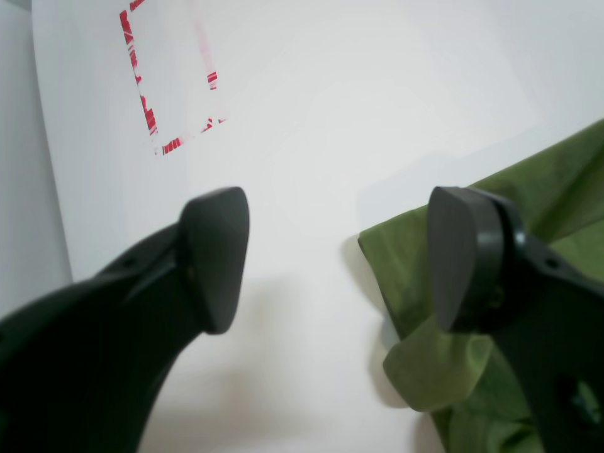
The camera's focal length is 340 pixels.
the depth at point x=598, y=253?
Point x=598, y=253 appears at a camera distance of 14.7cm.
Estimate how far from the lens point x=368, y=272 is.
The camera is separated from point x=368, y=272 by 21.5cm.
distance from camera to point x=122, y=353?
The depth of point x=122, y=353 is 7.2cm.
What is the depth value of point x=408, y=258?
The distance between the lens and point x=408, y=258 is 19.8cm.
